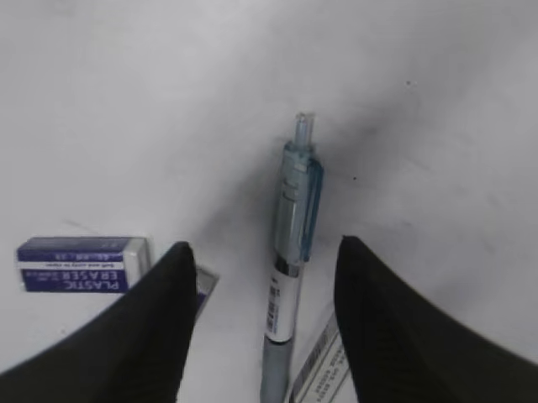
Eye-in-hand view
Q: How far should the end effector advance along its axis to be level with the pen at <290, 218>? No need to be exact.
A: approximately 3 cm
Q: Aligning with the pen at <290, 218>. Lateral correction? Vertical correction? No need to be exact.
A: right by 1 cm, then up by 0 cm
